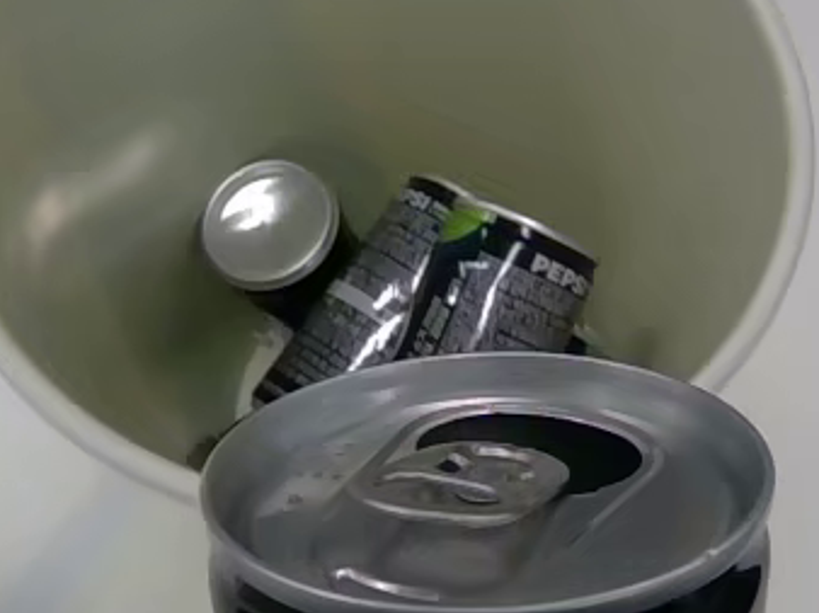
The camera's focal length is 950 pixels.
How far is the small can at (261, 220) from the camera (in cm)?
33.6
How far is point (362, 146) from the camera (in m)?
0.364
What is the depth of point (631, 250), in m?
0.344
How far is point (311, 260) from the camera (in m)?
0.346
